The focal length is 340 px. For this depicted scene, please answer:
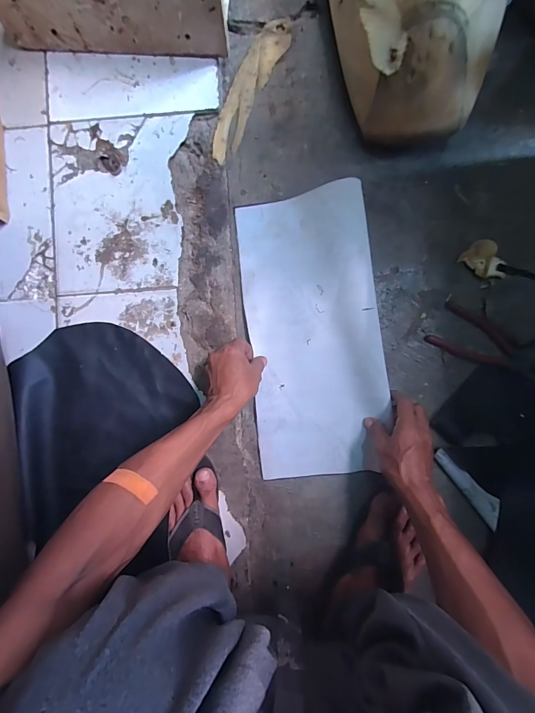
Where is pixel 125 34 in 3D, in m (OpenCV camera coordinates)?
(-0.224, -0.511, 0.543)

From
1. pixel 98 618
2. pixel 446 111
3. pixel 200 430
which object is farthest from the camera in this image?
pixel 446 111

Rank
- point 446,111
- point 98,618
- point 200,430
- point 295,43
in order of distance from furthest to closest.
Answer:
1. point 295,43
2. point 446,111
3. point 200,430
4. point 98,618

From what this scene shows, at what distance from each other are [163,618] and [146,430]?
37.0cm

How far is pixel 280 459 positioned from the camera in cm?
56.2

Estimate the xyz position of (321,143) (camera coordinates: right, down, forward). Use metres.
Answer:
(0.089, -0.354, 0.568)

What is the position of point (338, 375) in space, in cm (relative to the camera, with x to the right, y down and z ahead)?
(11.5, 3.1, 55.3)

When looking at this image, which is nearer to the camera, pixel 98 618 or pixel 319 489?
pixel 98 618

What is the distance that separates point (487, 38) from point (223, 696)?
768 millimetres

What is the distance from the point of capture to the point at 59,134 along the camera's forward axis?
583 mm

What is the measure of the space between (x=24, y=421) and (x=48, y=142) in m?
0.466

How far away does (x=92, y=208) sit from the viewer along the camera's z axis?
1.887 ft

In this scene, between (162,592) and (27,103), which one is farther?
(27,103)

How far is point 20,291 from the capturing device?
577 millimetres

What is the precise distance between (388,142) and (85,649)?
0.685 m

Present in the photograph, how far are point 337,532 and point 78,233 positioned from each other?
656 millimetres

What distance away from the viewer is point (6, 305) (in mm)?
577

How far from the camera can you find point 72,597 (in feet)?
0.935

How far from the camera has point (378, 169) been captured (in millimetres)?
565

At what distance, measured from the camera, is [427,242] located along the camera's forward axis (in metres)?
0.564

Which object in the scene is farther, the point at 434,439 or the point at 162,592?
the point at 434,439

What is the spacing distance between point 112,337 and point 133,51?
0.473 m

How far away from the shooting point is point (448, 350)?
55.4 cm
